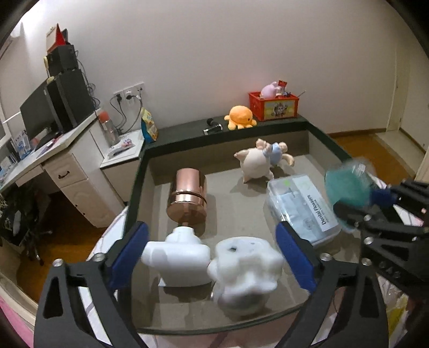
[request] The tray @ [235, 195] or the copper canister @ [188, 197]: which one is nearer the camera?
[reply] the copper canister
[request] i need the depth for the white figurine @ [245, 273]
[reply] around 0.085 meters
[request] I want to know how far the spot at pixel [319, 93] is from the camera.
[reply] around 1.151 meters
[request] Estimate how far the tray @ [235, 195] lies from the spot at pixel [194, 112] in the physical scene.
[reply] around 1.078 meters
